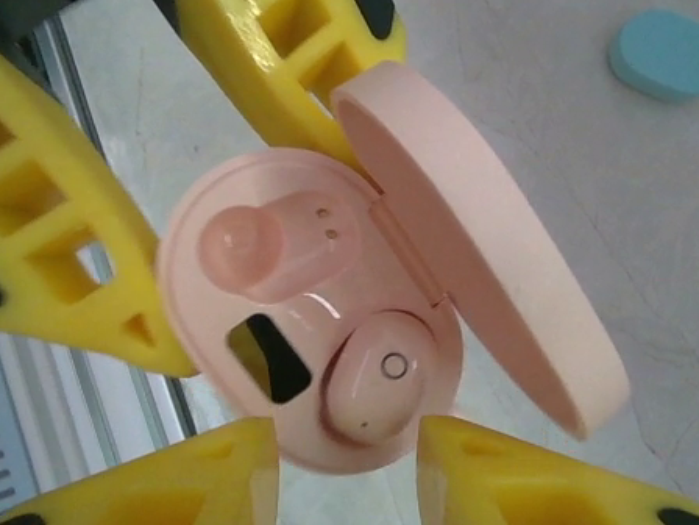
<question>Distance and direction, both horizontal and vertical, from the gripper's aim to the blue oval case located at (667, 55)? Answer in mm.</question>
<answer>178 mm to the right, then 5 mm up.</answer>
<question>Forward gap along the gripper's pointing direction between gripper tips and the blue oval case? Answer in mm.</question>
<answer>271 mm.</answer>
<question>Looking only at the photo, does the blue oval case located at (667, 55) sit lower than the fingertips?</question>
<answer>No.</answer>
